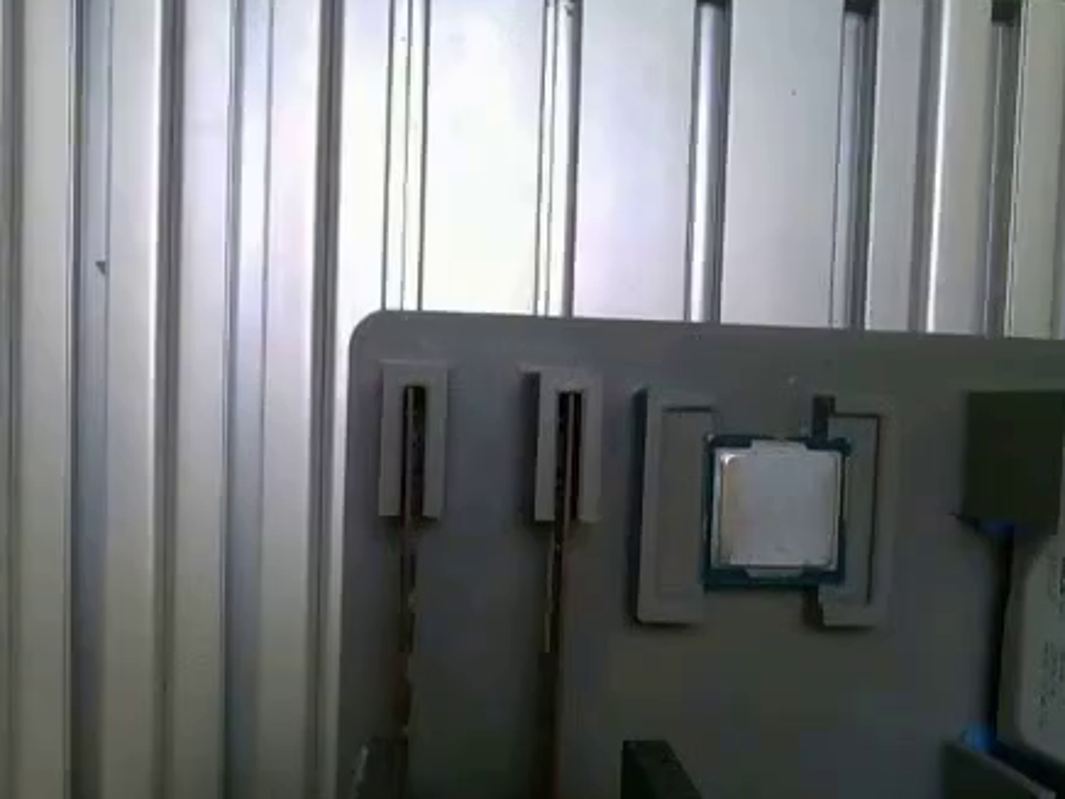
* **grip width for the square silver processor located at x=775, y=516:** 1.3 inches
* **lens-to-square silver processor located at x=775, y=516 distance:** 9.3 inches
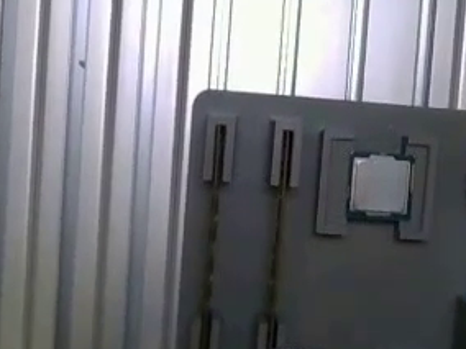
* **grip width for the small square silver processor located at x=383, y=177:** 1.3 inches
* **lens-to-small square silver processor located at x=383, y=177 distance:** 14.0 inches
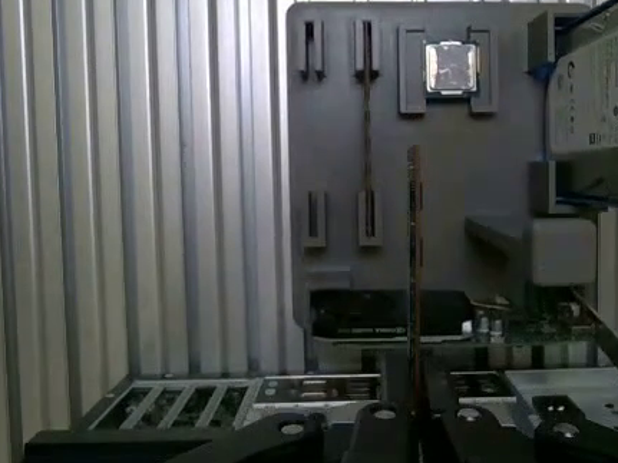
* **lens-to-square silver processor located at x=450, y=62 distance:** 14.2 inches
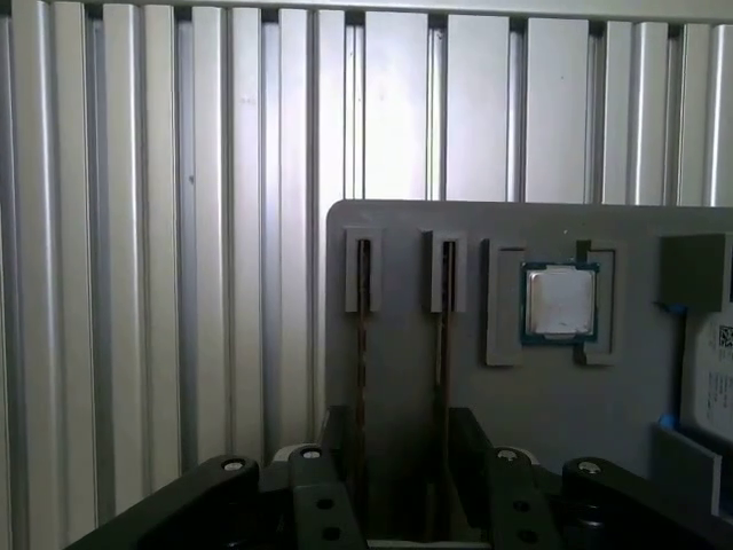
* **lens-to-square silver processor located at x=561, y=291 distance:** 8.0 inches
